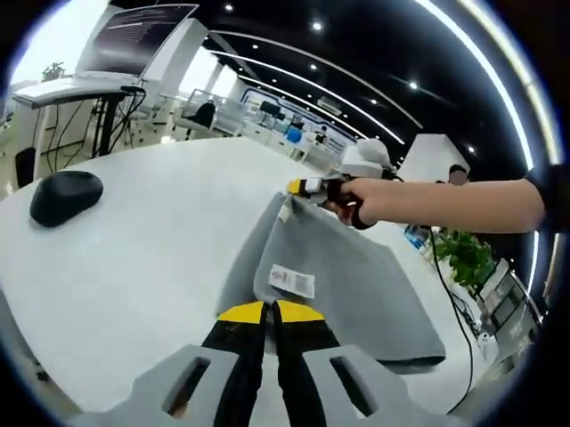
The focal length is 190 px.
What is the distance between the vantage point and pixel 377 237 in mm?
562

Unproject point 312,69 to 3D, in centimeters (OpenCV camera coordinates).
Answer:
(86.8, -371.0, 364.4)

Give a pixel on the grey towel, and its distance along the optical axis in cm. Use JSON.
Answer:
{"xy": [356, 285], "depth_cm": 24.0}

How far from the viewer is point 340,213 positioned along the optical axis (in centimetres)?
29.3

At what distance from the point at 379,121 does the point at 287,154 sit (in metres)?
3.644

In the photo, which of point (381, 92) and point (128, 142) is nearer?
point (128, 142)

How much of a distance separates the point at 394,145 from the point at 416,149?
203.0 cm

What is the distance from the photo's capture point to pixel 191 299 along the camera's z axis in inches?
5.10

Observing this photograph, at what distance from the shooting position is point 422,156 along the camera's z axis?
9.210ft

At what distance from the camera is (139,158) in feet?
0.857

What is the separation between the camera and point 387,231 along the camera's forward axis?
0.738 m

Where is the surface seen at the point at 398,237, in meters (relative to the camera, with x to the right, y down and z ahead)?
(0.596, 0.100, 0.792)

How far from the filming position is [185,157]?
1.205ft

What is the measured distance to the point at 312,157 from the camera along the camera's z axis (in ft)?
8.934

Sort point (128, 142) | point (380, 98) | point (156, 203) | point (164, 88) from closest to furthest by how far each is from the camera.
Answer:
point (156, 203) < point (128, 142) < point (164, 88) < point (380, 98)

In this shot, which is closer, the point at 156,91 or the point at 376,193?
the point at 376,193

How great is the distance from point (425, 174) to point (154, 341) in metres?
3.791

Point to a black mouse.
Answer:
[66, 197]

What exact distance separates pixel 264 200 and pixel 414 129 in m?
5.069
